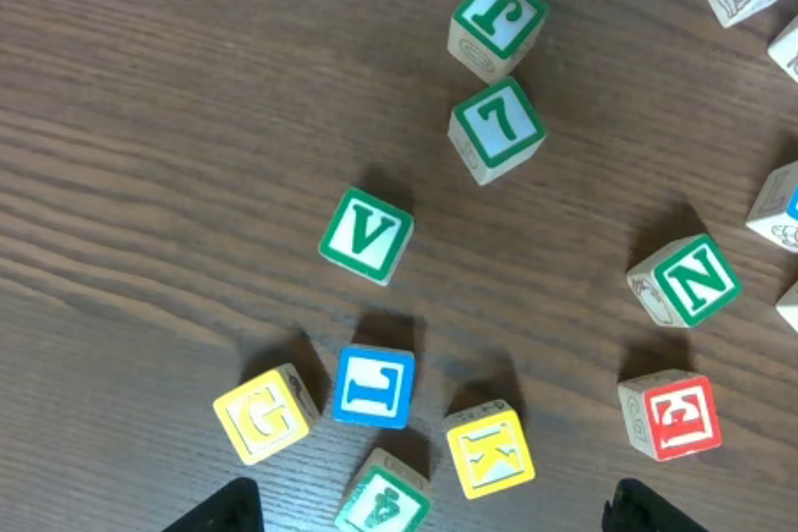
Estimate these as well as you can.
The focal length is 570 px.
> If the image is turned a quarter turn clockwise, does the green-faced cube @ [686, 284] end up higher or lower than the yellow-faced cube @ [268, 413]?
lower
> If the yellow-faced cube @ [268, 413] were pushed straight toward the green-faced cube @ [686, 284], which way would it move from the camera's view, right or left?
right
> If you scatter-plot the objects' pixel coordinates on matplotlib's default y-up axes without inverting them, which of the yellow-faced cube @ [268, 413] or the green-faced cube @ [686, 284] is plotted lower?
the green-faced cube
